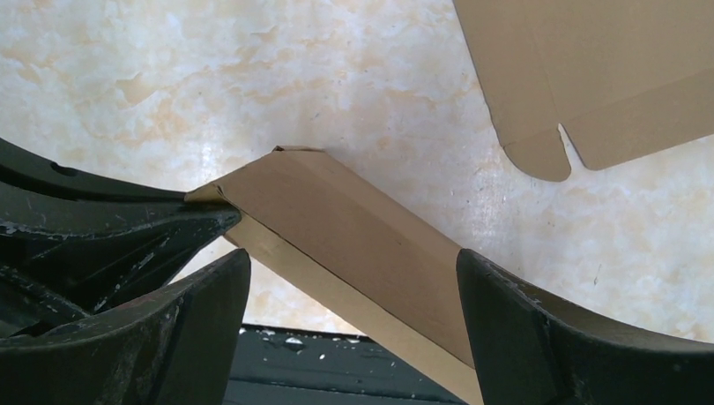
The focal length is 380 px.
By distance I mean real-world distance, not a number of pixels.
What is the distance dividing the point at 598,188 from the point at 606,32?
0.149m

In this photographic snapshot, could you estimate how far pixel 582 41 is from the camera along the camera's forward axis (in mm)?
356

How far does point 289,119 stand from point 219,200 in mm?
208

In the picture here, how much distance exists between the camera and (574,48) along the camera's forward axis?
357 millimetres

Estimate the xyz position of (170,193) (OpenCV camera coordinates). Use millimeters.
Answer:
(-88, -4, 180)

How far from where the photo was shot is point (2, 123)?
1.339ft

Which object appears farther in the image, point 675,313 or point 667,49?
point 675,313

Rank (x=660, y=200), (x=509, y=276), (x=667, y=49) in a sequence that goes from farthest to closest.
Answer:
(x=660, y=200) → (x=667, y=49) → (x=509, y=276)

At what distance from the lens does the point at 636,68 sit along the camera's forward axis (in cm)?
35.3

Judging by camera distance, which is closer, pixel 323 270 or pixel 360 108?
pixel 323 270

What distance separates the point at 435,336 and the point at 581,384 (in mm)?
144

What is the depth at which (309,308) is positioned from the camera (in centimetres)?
41.5

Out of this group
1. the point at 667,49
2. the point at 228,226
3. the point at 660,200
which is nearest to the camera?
the point at 228,226

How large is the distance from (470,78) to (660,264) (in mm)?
275

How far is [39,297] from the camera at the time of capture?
0.131 metres

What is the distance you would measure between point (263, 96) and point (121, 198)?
0.822 feet

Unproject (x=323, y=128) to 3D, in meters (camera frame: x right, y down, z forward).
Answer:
(-0.033, -0.075, 0.387)

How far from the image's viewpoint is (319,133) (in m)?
0.388

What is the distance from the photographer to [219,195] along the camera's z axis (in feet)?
0.647

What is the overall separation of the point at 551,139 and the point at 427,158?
0.123 metres

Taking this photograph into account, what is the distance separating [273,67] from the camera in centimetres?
38.2

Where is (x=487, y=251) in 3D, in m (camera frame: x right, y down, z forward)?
(0.135, 0.050, 0.394)

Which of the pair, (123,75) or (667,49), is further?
(123,75)
